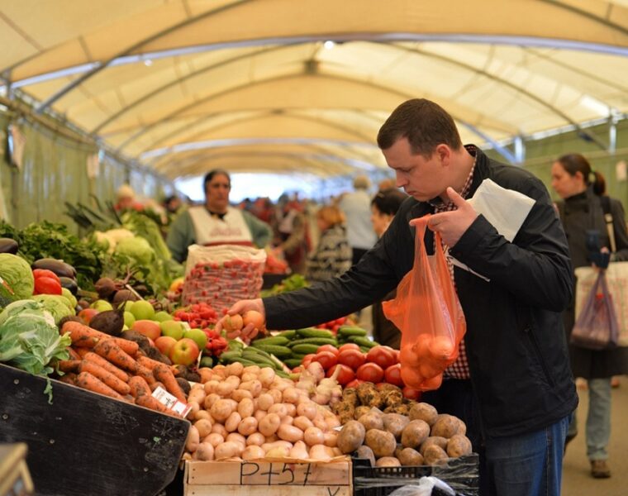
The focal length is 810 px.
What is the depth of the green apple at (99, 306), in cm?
419.9
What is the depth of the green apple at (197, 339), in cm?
387.7
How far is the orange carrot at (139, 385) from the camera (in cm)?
286.5
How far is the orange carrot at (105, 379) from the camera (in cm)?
283.6
